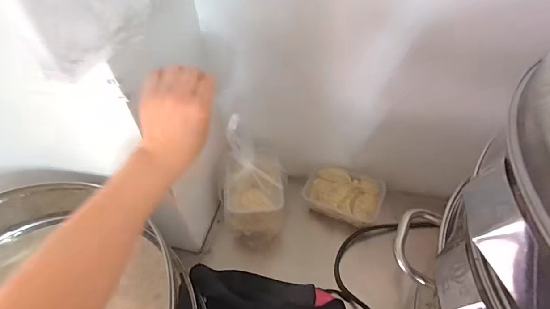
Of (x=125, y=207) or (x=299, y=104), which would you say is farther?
(x=299, y=104)

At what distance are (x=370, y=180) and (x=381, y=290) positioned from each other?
246 millimetres

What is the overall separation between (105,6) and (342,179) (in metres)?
0.578

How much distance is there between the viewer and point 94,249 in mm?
303

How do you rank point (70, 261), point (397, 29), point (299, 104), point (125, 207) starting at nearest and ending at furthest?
1. point (70, 261)
2. point (125, 207)
3. point (397, 29)
4. point (299, 104)

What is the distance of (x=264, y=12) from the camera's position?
0.629m

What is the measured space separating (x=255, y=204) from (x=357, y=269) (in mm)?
315

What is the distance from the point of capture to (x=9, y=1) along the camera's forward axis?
0.264 m

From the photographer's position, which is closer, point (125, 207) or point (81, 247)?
point (81, 247)

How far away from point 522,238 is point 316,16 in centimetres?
51.8

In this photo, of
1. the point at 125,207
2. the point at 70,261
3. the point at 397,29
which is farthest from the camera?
the point at 397,29

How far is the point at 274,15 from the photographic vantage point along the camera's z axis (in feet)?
2.078

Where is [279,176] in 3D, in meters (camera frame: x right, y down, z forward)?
(0.009, 0.048, 0.733)

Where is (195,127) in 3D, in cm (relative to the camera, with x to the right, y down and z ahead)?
(-8.9, -3.1, 38.1)

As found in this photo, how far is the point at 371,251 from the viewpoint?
782 mm

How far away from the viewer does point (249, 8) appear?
623 millimetres

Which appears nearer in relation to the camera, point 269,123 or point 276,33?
point 276,33

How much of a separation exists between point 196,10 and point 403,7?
1.220 ft

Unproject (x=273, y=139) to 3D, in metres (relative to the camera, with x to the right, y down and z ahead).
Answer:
(-0.003, -0.032, 0.732)

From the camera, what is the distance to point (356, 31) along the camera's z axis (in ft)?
2.133

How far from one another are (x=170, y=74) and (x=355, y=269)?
24.78 inches

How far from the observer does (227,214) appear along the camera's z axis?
693mm

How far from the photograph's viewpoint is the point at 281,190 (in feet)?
2.292
